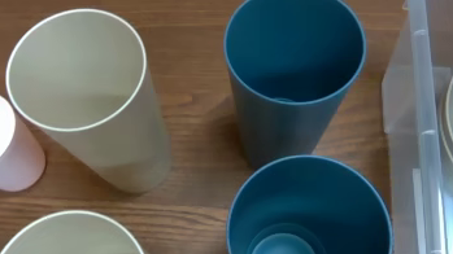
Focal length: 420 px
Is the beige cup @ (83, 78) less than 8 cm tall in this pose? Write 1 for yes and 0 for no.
0
